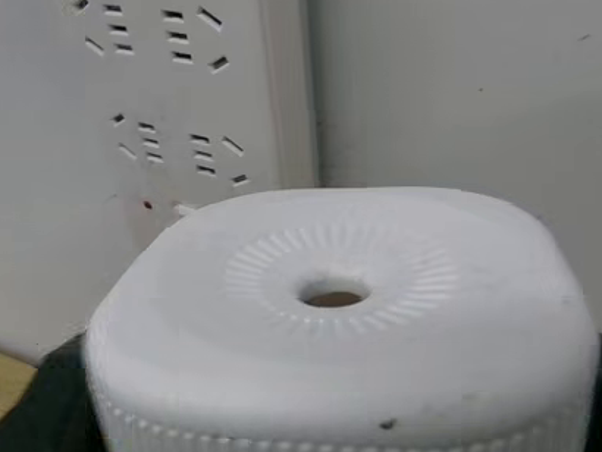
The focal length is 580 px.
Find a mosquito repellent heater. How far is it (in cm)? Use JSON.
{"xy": [342, 376], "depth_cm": 5.6}
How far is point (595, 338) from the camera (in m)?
0.07
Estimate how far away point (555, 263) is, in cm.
7.2
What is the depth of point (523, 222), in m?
0.08
